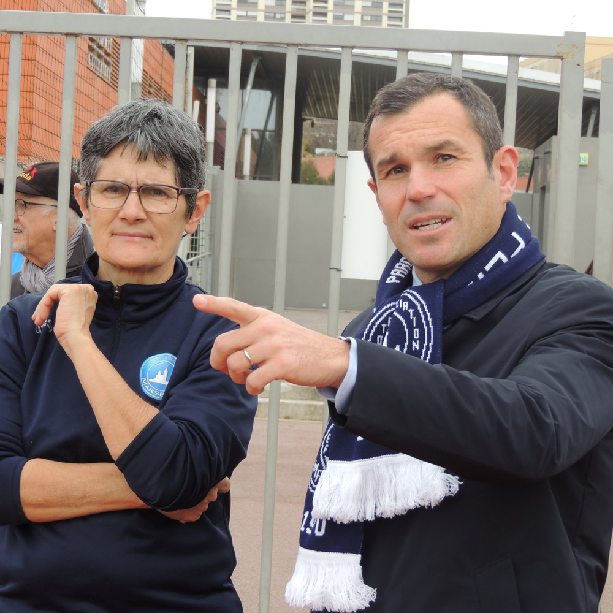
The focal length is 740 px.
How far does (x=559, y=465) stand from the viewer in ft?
4.24

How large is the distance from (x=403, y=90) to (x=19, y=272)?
2.91m

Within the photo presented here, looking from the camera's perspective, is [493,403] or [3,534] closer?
[493,403]

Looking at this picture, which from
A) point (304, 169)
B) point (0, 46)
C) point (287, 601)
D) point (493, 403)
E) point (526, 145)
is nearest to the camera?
point (493, 403)

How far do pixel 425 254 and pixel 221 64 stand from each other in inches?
612

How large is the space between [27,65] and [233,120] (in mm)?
5617

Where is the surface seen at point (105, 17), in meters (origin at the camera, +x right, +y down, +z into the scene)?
(-0.72, -1.04, 2.65)

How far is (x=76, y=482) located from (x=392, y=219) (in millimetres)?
1075

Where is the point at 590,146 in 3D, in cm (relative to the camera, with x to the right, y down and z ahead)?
(355, -200, 923)

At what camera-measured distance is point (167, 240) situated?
2242mm

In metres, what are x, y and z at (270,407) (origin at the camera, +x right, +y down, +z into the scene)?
(-0.13, 0.37, 2.66)

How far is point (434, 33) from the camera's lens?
2.56m

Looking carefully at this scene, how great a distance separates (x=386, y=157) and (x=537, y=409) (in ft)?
2.82

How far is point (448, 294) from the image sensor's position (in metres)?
1.72

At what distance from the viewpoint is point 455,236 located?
1.78 m

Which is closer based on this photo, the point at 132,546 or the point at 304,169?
the point at 132,546

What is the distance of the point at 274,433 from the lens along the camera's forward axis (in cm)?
267

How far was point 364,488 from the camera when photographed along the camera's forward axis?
5.32 ft

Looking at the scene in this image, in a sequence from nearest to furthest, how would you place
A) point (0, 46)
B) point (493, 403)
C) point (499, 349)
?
point (493, 403), point (499, 349), point (0, 46)

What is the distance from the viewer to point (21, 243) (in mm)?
3449

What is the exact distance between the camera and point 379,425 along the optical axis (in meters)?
1.25

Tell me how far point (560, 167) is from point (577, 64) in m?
0.36
